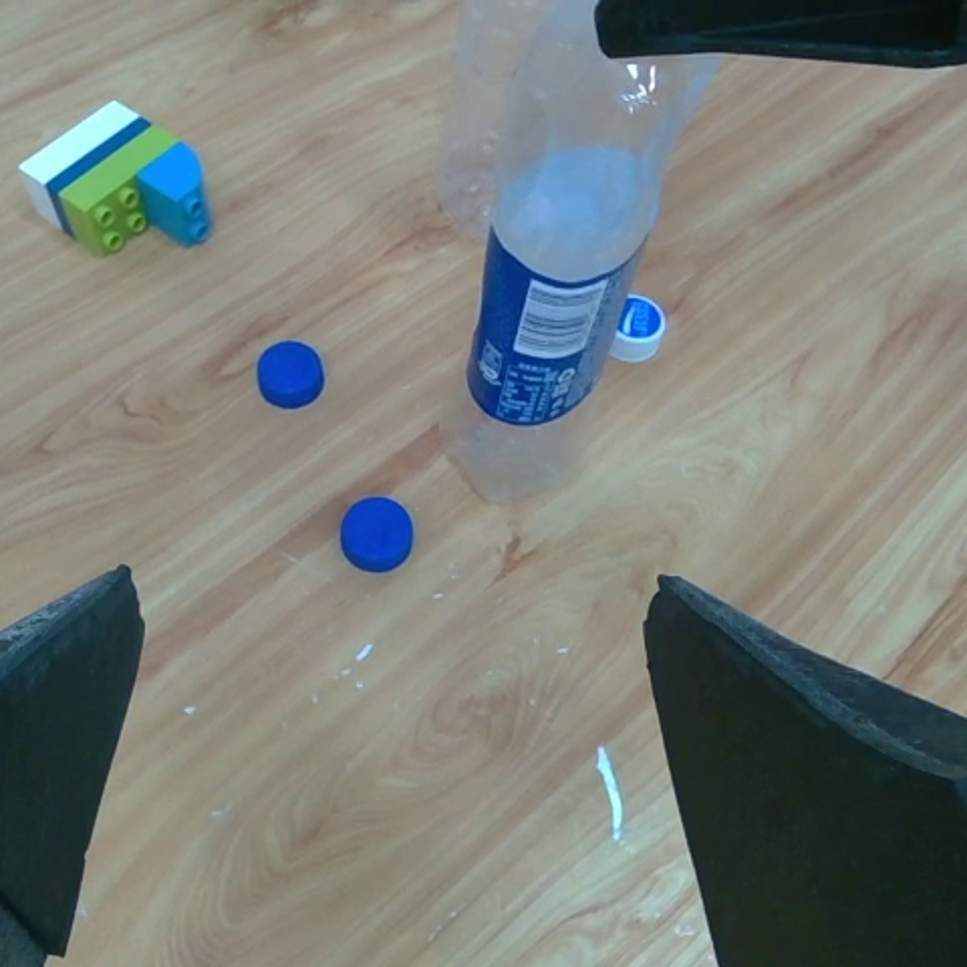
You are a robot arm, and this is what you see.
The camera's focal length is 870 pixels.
- A mislabeled point sits on the bottle @ (597, 111) although it was supposed to mark the blue cap @ (377, 532). Is the mistake an offset to the right or left?
- right
- If the blue cap @ (377, 532) were exchanged with the bottle @ (597, 111), would the blue cap @ (377, 532) have to travel leftward in the camera's view?
- no
